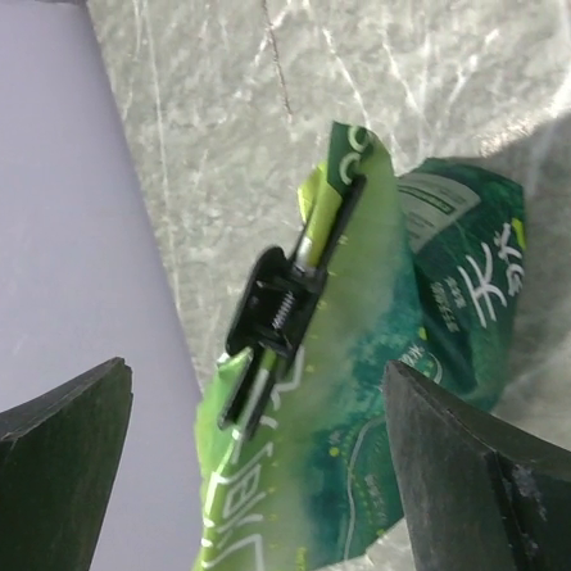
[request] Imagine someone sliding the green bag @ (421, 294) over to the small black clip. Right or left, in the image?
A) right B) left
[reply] B
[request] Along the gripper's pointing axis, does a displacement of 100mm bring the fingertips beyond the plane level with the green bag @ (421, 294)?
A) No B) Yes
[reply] B
